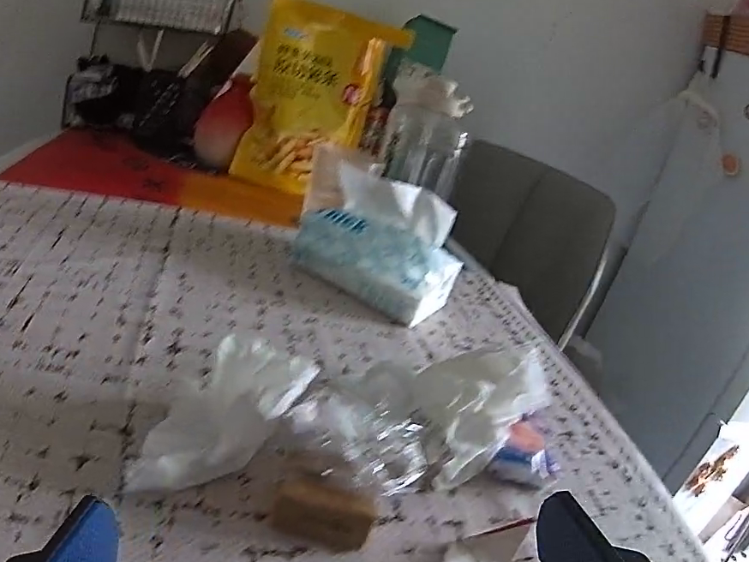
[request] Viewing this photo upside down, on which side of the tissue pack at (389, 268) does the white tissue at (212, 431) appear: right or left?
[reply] right
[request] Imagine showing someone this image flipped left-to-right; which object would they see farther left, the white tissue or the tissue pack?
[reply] the tissue pack
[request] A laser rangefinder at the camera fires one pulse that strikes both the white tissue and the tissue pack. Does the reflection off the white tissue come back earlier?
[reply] yes
